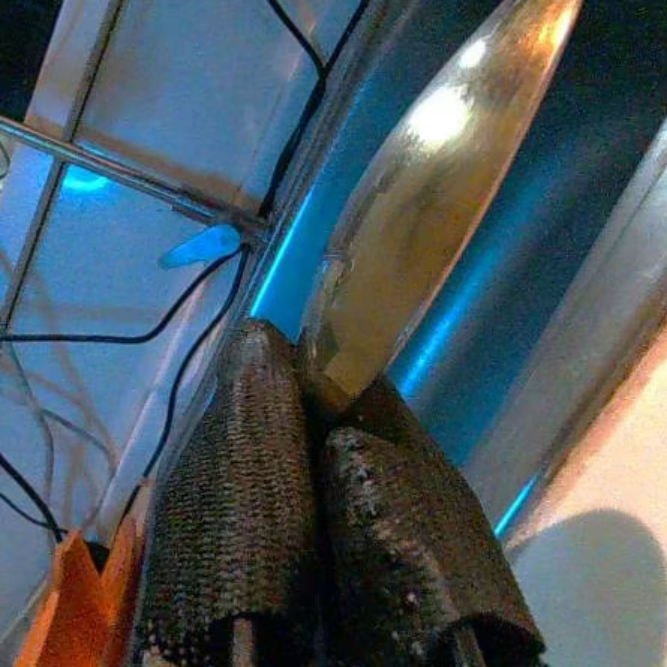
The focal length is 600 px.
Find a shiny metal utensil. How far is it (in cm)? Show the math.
Position in the image: (429, 183)
Edge pixels: (387, 137), (492, 196)
Size in the image = √((492 − 387)² + (196 − 137)²) = 120 px
Physical size ≈ 1.5 cm
Depth = focal length × physical size ÷ size in the image = 600 × 1.5 ÷ 120 = 7.5 cm
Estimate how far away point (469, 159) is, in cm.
6.8
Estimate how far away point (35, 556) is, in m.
0.658
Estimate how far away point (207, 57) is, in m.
0.508
